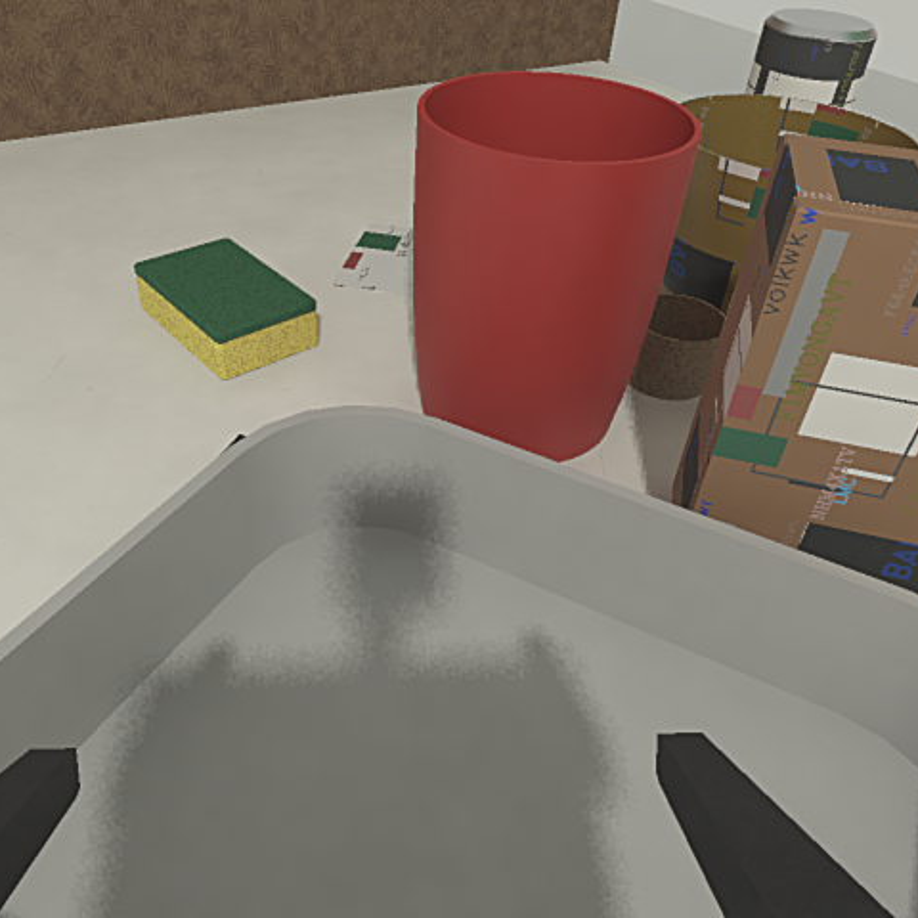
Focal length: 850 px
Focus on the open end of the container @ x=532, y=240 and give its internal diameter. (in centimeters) 10.0
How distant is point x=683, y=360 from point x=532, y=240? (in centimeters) 13.4
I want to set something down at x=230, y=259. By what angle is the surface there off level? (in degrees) 0
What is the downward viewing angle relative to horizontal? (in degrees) 39
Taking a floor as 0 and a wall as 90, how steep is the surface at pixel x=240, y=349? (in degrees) 88
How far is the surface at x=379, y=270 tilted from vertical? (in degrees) 90
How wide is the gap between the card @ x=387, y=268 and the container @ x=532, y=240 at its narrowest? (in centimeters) 6.3
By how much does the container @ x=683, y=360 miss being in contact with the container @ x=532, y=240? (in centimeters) 1.1
